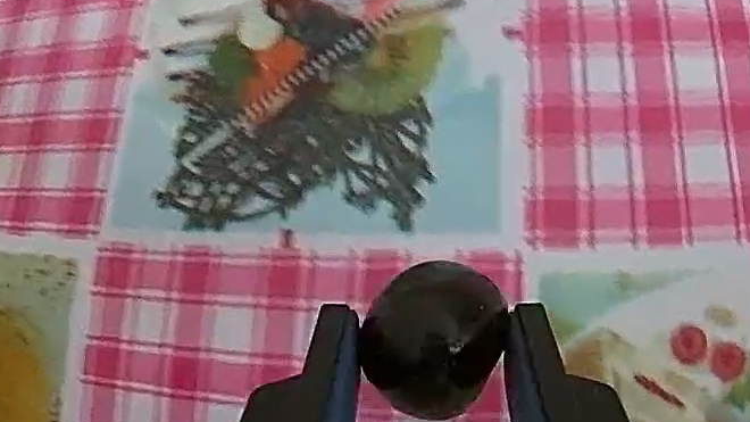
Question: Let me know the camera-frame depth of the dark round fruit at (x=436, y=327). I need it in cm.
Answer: Roughly 10.9 centimetres from the viewpoint.

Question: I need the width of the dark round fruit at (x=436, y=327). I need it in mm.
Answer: Just about 23 millimetres.

